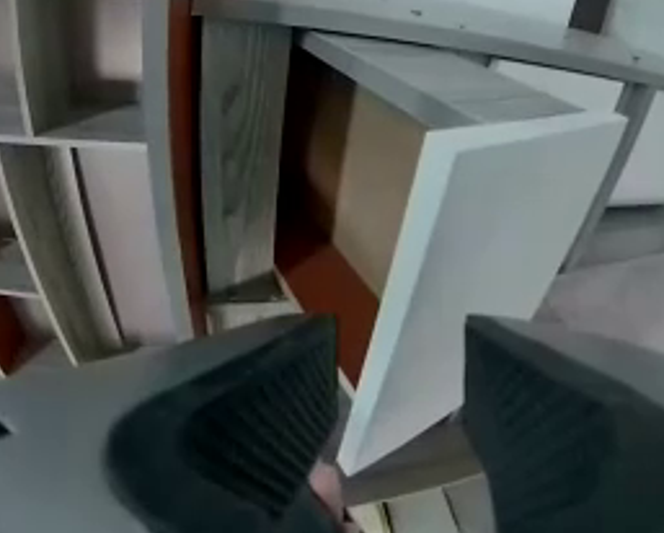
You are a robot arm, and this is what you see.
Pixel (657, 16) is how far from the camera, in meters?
0.453 m.

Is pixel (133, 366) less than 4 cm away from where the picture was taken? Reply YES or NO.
NO.

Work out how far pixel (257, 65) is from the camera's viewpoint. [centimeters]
20.0 cm.

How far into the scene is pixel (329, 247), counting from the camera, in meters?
0.331 m.

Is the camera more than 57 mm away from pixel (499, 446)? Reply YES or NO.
YES.

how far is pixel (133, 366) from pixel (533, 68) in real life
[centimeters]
24.5 cm.

